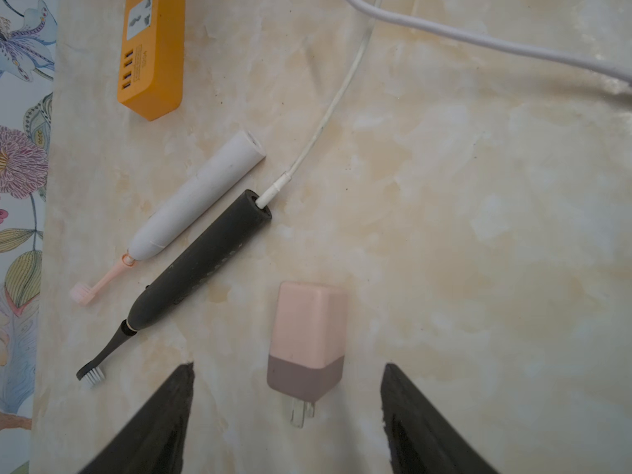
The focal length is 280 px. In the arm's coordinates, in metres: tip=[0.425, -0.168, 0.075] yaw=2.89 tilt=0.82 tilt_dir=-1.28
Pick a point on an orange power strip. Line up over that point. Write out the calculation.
Orange power strip: at (152, 45)
Where the gripper would land: (319, 361)
Error right in the picture ≈ -0.150 m
Error up in the picture ≈ 0.219 m
Picture right, in the arm's axes = (cos(yaw), sin(yaw)) = (cos(2.89), sin(2.89)) = (-0.969, 0.249)
Picture up, in the arm's axes = (-sin(yaw), cos(yaw)) = (-0.249, -0.969)
Move = error right × picture right + error up × picture up = -0.150 × (-0.969, 0.249) + 0.219 × (-0.249, -0.969) = (0.091, -0.250) m
Target = tip + move = (0.425, -0.168) + (0.091, -0.250) = (0.516, -0.418) m
Length of the move = √(0.091² + (-0.250)²) = 0.266 m
Already lined up (within 0.02 m)? 0.266 ≥ 0.02, so no
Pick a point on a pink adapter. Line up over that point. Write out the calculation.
Pink adapter: at (306, 337)
Where the gripper would land: (319, 361)
Error right in the picture ≈ -0.005 m
Error up in the picture ≈ 0.009 m
Picture right, in the arm's axes = (cos(yaw), sin(yaw)) = (cos(2.89), sin(2.89)) = (-0.969, 0.249)
Picture up, in the arm's axes = (-sin(yaw), cos(yaw)) = (-0.249, -0.969)
Move = error right × picture right + error up × picture up = -0.005 × (-0.969, 0.249) + 0.009 × (-0.249, -0.969) = (0.003, -0.010) m
Target = tip + move = (0.425, -0.168) + (0.003, -0.010) = (0.428, -0.178) m
Length of the move = √(0.003² + (-0.010)²) = 0.010 m
Already lined up (within 0.02 m)? 0.010 < 0.02, so yes
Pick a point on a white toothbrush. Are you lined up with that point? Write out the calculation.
White toothbrush: at (196, 199)
Where the gripper would land: (319, 361)
Error right in the picture ≈ -0.100 m
Error up in the picture ≈ 0.086 m
Picture right, in the arm's axes = (cos(yaw), sin(yaw)) = (cos(2.89), sin(2.89)) = (-0.969, 0.249)
Picture up, in the arm's axes = (-sin(yaw), cos(yaw)) = (-0.249, -0.969)
Move = error right × picture right + error up × picture up = -0.100 × (-0.969, 0.249) + 0.086 × (-0.249, -0.969) = (0.075, -0.108) m
Target = tip + move = (0.425, -0.168) + (0.075, -0.108) = (0.500, -0.276) m
Length of the move = √(0.075² + (-0.108)²) = 0.131 m
Lined up (within 0.02 m)? 0.131 ≥ 0.02, so no
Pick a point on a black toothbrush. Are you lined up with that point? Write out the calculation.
Black toothbrush: at (203, 255)
Where the gripper would land: (319, 361)
Error right in the picture ≈ -0.088 m
Error up in the picture ≈ 0.048 m
Picture right, in the arm's axes = (cos(yaw), sin(yaw)) = (cos(2.89), sin(2.89)) = (-0.969, 0.249)
Picture up, in the arm's axes = (-sin(yaw), cos(yaw)) = (-0.249, -0.969)
Move = error right × picture right + error up × picture up = -0.088 × (-0.969, 0.249) + 0.048 × (-0.249, -0.969) = (0.073, -0.068) m
Target = tip + move = (0.425, -0.168) + (0.073, -0.068) = (0.498, -0.236) m
Length of the move = √(0.073² + (-0.068)²) = 0.100 m
Lined up (within 0.02 m)? 0.100 ≥ 0.02, so no
